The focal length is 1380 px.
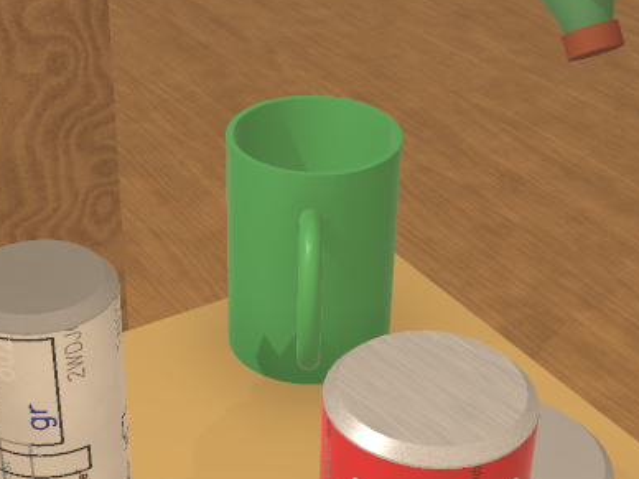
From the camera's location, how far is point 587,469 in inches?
20.47

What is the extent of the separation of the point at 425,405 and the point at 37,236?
2.191ft

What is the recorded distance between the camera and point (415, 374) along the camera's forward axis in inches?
16.67

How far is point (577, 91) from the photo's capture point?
2.880 meters

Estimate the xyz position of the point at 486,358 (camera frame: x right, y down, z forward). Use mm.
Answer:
(52, 37, 432)

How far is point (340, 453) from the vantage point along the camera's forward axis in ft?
1.344

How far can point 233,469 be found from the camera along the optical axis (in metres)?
0.567

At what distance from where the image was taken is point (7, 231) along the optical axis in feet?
3.324

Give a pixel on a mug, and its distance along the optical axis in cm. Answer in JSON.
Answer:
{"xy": [313, 223], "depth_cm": 55.7}

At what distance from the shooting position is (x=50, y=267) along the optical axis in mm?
448

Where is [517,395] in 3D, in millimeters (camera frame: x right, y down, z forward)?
(60, 47, 416)

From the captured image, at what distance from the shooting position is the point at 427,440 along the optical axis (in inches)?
15.62
